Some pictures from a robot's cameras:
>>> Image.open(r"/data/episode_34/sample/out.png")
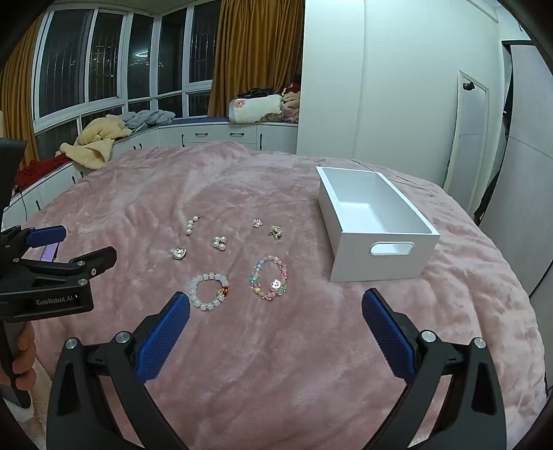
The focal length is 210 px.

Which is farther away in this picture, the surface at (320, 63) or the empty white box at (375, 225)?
surface at (320, 63)
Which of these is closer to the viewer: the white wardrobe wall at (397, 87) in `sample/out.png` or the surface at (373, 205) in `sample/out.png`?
surface at (373, 205) in `sample/out.png`
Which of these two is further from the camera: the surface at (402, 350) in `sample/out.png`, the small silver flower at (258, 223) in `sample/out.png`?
small silver flower at (258, 223) in `sample/out.png`
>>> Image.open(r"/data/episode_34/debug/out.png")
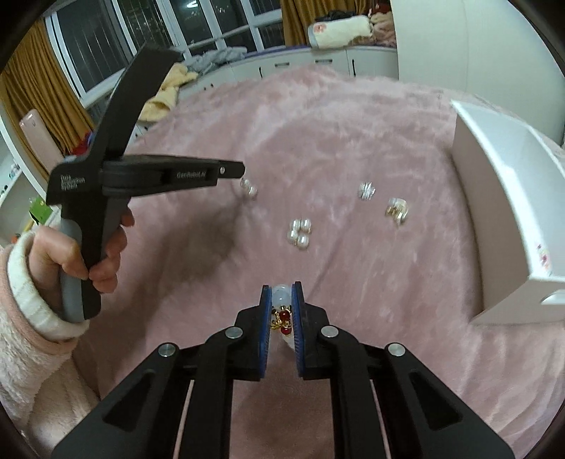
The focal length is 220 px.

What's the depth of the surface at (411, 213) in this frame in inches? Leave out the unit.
8.5
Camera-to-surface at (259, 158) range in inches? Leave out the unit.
12.1
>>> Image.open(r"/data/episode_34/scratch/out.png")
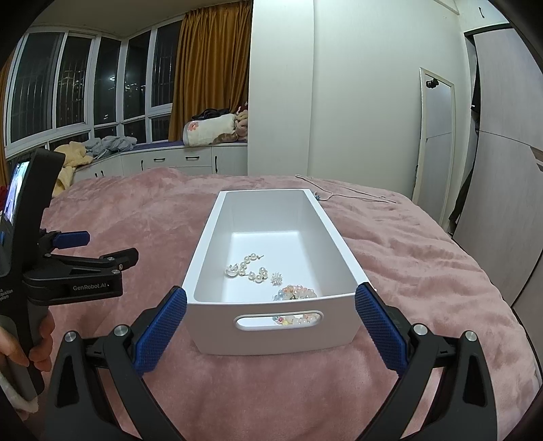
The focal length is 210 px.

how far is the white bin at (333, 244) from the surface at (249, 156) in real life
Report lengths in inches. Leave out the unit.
44.4
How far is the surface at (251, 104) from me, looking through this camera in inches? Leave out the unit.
43.6
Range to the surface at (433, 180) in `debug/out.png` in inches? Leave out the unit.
9.3
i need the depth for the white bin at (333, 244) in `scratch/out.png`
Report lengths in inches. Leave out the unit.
10.1
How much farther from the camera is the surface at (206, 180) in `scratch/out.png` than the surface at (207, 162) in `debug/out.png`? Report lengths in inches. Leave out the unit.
24.1
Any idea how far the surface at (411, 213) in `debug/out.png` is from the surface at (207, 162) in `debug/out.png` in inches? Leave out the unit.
8.5
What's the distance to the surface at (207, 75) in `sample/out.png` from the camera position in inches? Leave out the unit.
75.4
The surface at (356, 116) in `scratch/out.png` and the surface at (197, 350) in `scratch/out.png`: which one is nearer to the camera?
surface at (197, 350) in `scratch/out.png`
